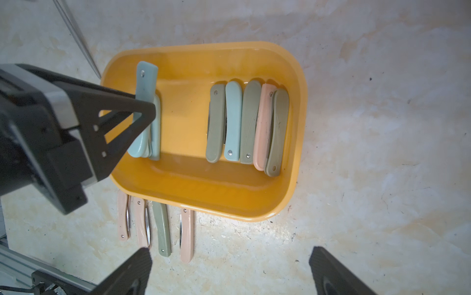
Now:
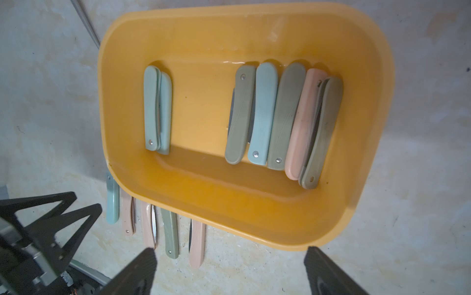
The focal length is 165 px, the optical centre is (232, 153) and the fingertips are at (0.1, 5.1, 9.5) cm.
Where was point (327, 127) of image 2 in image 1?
[280, 126]
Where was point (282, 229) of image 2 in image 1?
[252, 207]
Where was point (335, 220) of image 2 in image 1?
[285, 192]
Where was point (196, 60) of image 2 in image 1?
[180, 82]
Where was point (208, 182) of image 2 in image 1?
[193, 180]
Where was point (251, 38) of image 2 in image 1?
[219, 65]
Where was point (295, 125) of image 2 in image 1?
[257, 127]
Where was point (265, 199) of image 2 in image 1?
[242, 190]
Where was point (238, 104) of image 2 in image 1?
[213, 114]
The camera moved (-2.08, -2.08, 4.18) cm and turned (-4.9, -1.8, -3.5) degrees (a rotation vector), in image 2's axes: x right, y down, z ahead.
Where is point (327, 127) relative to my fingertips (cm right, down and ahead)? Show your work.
Match in image 1: (280, 126)
Lens distortion: small
Corrected for the turn = (280, 126) rotated by (4.9, 1.8, 3.5) degrees = (289, 114)
Shift in x = 289 - 327 = -38 px
Pixels from centre = 289 - 232 = 57 px
Depth = (focal length * move right - pixels from centre * move ahead) / shift = (165 * (-2.08) - 57 * 4.18) / (-38) = (-343.2 - 238.26) / (-38) = -581.46 / (-38) = 15.3 cm
Right of the camera ≈ 8.8 cm
Down from the camera ≈ -2.2 cm
From the fingertips = (right, down, depth) - fingertips = (8.8, -2.2, 15.3) - (0.1, 5.1, 9.5) = (8.7, -7.3, 5.8) cm
Between the fingers? no
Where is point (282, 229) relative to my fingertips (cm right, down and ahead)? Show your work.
Match in image 1: (252, 207)
Lens distortion: small
Corrected for the turn = (252, 207) rotated by (4.9, 1.8, 3.5) degrees = (254, 193)
Shift in y = 193 - 229 = -36 px
Pixels from centre = 193 - 153 = 40 px
Depth = (focal length * move down - pixels from centre * move ahead) / shift = (165 * (-2.08) - 40 * 4.18) / (-36) = (-343.2 - 167.2) / (-36) = -510.4 / (-36) = 14.2 cm
Right of the camera ≈ 4.4 cm
Down from the camera ≈ 6.1 cm
From the fingertips = (right, down, depth) - fingertips = (4.4, 6.1, 14.2) - (0.1, 5.1, 9.5) = (4.3, 1.0, 4.7) cm
Between the fingers? no
